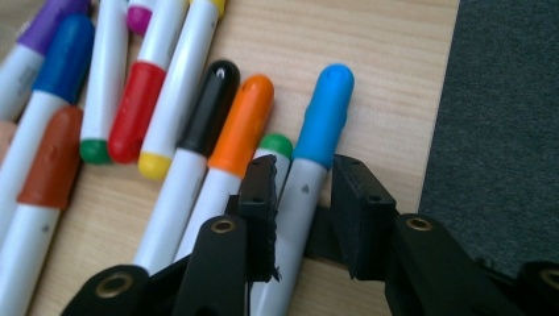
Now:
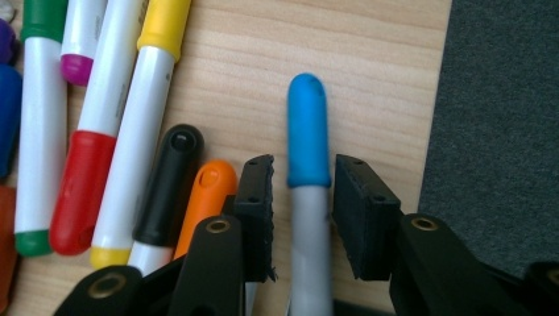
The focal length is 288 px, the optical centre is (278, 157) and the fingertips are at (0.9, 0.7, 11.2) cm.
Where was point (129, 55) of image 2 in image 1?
[182, 8]
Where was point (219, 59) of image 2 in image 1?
[256, 17]
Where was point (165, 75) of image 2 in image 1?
[211, 23]
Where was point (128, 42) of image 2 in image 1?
out of view
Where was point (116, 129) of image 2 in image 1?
[167, 65]
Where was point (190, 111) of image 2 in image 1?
[230, 56]
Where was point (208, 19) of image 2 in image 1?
out of view
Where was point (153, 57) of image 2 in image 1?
[202, 6]
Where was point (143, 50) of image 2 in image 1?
[193, 2]
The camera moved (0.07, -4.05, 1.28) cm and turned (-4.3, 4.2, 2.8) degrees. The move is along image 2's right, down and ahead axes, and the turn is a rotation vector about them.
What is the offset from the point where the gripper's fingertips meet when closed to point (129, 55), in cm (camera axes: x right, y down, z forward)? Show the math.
Match in image 1: (182, 8)
Lens distortion: small
Without the rotation = (182, 8) rotated by (4.3, -4.2, -2.8) degrees = (145, -20)
Parallax in y = -20 - 55 = -75 px
Pixels from centre = -20 - 157 = -177 px
Depth = (focal length * move down - pixels from centre * move ahead) / parallax = (288 * (-4.05) - (-177) * 1.28) / (-75) = (-1166.4 - (-226.56)) / (-75) = -939.84 / (-75) = 12.5 cm
Right of the camera = (x - centre x) * depth / focal length = (129 - 278) * 12.5 / 288 = -6.5 cm
Down from the camera = (y - centre y) * depth / focal length = (55 - 157) * 12.5 / 288 = -4.4 cm
From the fingertips = (right, down, depth) - fingertips = (-6.5, -4.4, 12.5) - (0.9, 0.7, 11.2) = (-7.4, -5.1, 1.3) cm
Would the fingertips close on that exact spot? no
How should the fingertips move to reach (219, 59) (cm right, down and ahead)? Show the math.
Match in image 1: (256, 17)
Lens distortion: small
Without the rotation = (256, 17) rotated by (4.3, -4.2, -2.8) degrees = (226, -10)
Parallax in y = -10 - 59 = -69 px
Pixels from centre = -10 - 157 = -167 px
Depth = (focal length * move down - pixels from centre * move ahead) / parallax = (288 * (-4.05) - (-167) * 1.28) / (-69) = (-1166.4 - (-213.76)) / (-69) = -952.64 / (-69) = 13.8 cm
Right of the camera = (x - centre x) * depth / focal length = (219 - 278) * 13.8 / 288 = -2.8 cm
Down from the camera = (y - centre y) * depth / focal length = (59 - 157) * 13.8 / 288 = -4.7 cm
From the fingertips = (right, down, depth) - fingertips = (-2.8, -4.7, 13.8) - (0.9, 0.7, 11.2) = (-3.7, -5.4, 2.6) cm
Would the fingertips close on that exact spot? no
